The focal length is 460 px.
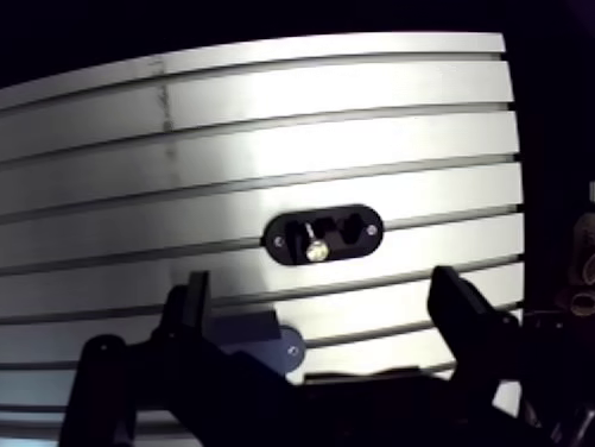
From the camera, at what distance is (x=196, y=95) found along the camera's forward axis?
37.1 centimetres

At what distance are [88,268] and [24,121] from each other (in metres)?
0.149

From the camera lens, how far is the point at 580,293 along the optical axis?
1411 mm

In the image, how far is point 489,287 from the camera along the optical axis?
425 mm

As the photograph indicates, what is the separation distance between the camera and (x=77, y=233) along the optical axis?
0.372 meters

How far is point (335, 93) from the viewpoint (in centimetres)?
38.4

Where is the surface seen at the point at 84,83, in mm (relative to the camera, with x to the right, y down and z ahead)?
(-184, -125, 357)

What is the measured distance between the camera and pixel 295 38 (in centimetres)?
37.5

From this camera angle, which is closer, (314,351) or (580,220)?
(314,351)

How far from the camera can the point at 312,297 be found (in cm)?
40.4

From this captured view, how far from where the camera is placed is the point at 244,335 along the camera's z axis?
34.6 cm

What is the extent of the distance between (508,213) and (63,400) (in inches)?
18.99

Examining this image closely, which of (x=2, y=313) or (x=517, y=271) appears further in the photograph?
(x=517, y=271)

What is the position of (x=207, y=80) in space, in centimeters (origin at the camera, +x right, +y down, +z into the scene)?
(-7.5, -12.2, 37.0)

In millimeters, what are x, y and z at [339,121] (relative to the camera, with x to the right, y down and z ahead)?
(37, -88, 388)

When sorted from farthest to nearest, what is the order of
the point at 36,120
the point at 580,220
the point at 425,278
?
1. the point at 580,220
2. the point at 425,278
3. the point at 36,120

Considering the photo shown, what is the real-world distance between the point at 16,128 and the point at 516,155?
0.482m

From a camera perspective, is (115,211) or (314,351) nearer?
(115,211)

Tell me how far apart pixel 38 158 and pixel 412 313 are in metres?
0.376

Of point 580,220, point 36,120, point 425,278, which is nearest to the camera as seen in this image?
point 36,120

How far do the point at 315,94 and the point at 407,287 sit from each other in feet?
0.631

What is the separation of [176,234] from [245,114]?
4.67 inches

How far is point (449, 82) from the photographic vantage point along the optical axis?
0.395 metres
